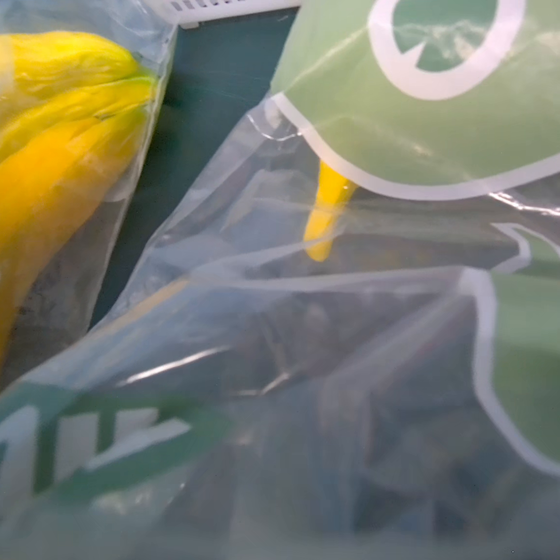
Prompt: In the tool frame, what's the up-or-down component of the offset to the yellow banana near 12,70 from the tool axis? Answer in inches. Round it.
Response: up: 4

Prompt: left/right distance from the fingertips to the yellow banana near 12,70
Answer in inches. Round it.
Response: left: 6

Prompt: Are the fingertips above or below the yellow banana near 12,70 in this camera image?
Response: below

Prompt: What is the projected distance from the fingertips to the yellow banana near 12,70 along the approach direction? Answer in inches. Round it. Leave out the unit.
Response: 5

